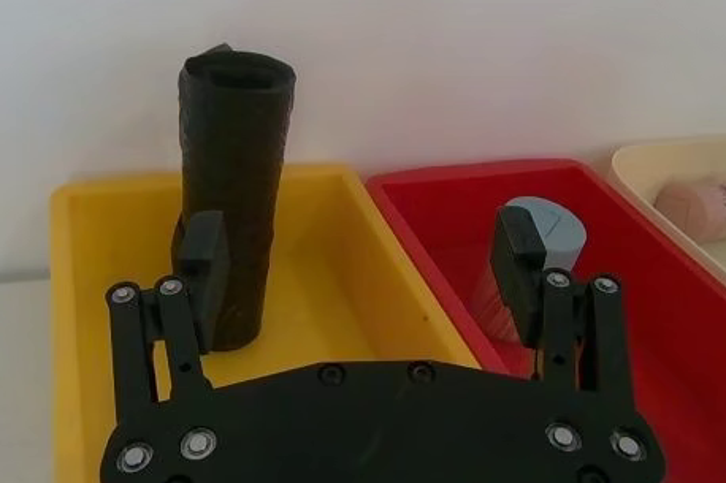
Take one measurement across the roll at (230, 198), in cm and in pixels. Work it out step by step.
Actual size ≈ 4.6 cm
Endpoints: (183, 192), (274, 205)
Size in pixels = sqrt((274 - 183)^2 + (205 - 192)^2) = 92 px
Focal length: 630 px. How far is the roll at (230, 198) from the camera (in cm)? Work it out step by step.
Depth = focal length * actual size / size in pixels = 630 * 4.6 / 92 = 31.5 cm
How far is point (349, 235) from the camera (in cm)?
41.5
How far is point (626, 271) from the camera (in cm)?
43.9
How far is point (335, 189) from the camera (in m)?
0.426
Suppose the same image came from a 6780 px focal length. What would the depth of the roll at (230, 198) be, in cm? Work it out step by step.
Depth = focal length * actual size / size in pixels = 6780 * 4.6 / 92 = 339.0 cm
